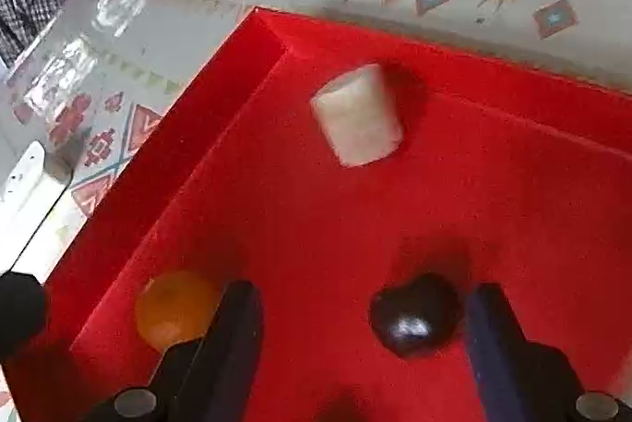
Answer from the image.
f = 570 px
> If the camera pans steadily, which direction, left or right, makes the red tray near 460,83 drop out of view soonest?
Left.
> If objects in the photo were listed from top to bottom, which of the dark round fruit near 415,312 or the pale white block near 360,113 would come earlier?
The pale white block.
